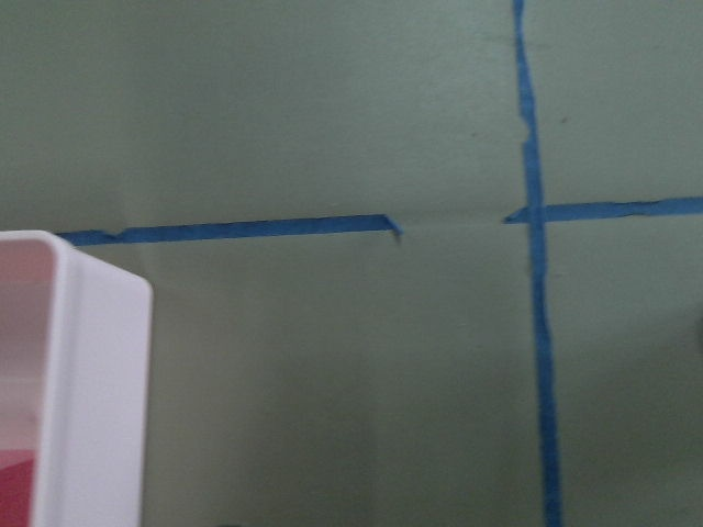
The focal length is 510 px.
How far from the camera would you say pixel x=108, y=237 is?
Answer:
0.330 m
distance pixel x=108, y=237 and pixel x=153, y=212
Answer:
0.034 m
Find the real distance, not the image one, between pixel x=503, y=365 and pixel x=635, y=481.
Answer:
0.096 m
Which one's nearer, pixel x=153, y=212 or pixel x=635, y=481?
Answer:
pixel x=635, y=481
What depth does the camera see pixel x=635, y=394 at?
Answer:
0.292 m
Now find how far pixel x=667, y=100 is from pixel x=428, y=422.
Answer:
0.245 m
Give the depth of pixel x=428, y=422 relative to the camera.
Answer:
0.299 m
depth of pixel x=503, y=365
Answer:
0.300 m
